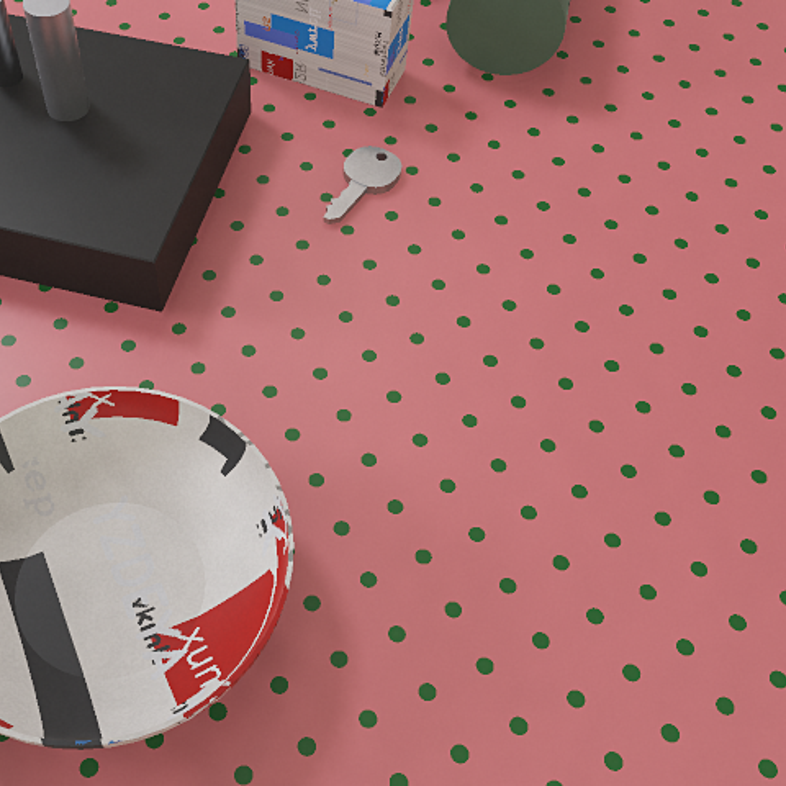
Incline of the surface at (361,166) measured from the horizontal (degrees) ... 0
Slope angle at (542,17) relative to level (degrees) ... 90
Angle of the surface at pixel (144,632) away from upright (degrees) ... 90
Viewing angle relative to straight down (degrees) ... 35
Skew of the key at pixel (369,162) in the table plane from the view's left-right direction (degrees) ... 59
